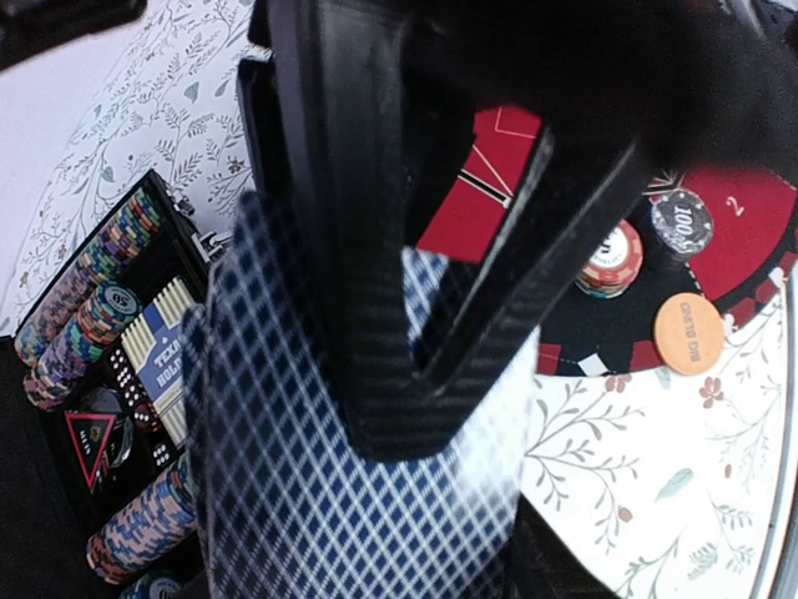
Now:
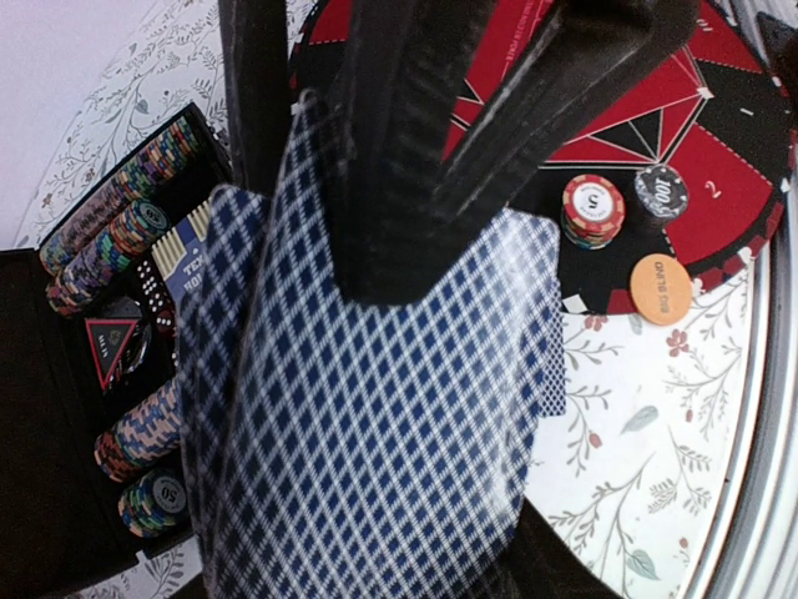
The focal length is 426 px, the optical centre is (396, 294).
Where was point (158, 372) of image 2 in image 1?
[141, 475]
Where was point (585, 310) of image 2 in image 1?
[605, 370]
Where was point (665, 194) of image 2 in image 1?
[686, 224]
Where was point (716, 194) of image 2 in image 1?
[739, 210]
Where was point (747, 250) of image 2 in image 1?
[778, 271]
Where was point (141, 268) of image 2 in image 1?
[114, 358]
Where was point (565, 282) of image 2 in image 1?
[580, 343]
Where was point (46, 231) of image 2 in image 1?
[23, 315]
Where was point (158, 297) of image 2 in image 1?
[134, 390]
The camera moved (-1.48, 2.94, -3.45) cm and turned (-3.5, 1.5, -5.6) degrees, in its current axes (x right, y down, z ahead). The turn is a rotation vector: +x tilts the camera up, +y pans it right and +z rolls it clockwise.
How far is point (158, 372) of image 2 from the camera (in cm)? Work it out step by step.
In image 1: (141, 475)
Lens distortion: too large to triangulate
Estimated depth ~ 26.9 cm
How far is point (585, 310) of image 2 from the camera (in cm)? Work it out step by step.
In image 1: (605, 370)
Lens distortion: too large to triangulate
Estimated depth ~ 25.2 cm
